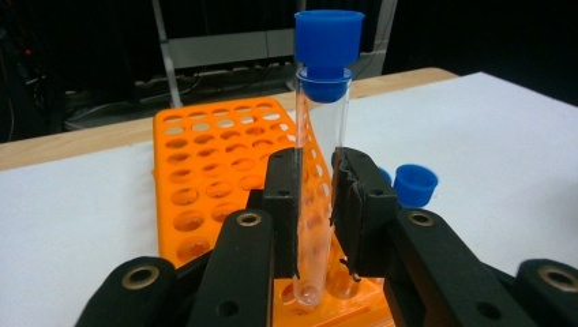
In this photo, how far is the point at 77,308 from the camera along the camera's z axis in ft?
0.598

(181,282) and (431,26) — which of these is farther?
(431,26)

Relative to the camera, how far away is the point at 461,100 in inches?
17.73

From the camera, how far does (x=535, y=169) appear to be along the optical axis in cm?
31.4

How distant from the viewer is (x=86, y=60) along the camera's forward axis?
1.449m

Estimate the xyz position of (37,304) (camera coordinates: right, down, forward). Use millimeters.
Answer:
(-157, 87, 183)

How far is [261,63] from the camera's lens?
2.184m

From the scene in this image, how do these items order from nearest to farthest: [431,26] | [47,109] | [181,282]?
[181,282], [431,26], [47,109]

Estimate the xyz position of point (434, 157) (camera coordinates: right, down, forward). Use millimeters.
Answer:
(160, -8, 326)

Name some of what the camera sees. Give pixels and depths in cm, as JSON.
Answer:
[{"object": "upright tube", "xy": [321, 128], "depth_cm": 7.0}]

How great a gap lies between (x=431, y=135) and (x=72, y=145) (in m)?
0.429

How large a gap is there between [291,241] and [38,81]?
1.736 meters

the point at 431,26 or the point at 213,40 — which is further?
the point at 213,40

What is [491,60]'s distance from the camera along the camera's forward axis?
0.991 meters

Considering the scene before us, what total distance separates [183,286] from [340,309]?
0.323ft

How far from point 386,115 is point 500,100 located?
20.6 cm

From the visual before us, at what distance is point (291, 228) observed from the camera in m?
0.079

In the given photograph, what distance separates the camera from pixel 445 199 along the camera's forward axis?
0.272 metres
